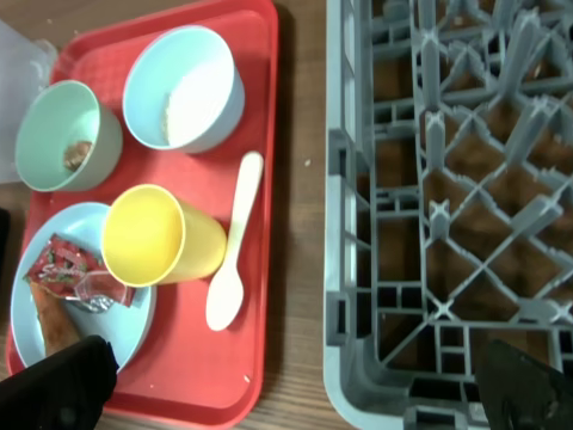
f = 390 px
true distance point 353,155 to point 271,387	20 centimetres.
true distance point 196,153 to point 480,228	26 centimetres.
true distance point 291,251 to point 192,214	9 centimetres.
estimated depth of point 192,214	30 centimetres.
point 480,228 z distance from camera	28 centimetres.
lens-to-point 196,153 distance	39 centimetres.
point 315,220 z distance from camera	33 centimetres.
